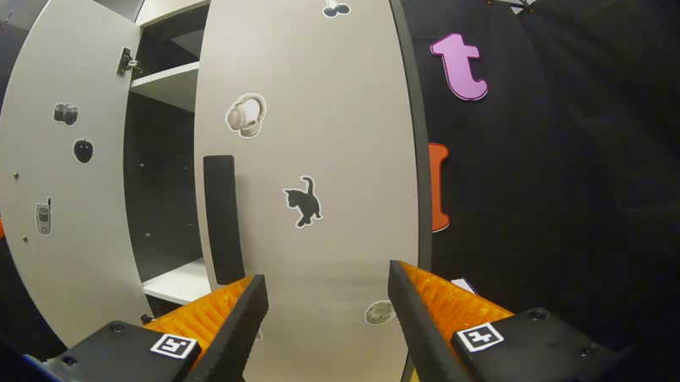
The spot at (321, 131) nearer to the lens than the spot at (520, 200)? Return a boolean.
true
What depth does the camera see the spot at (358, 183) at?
31.9 centimetres
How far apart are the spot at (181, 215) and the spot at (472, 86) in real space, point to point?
97.0 centimetres
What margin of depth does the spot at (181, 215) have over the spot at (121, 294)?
25.5 centimetres
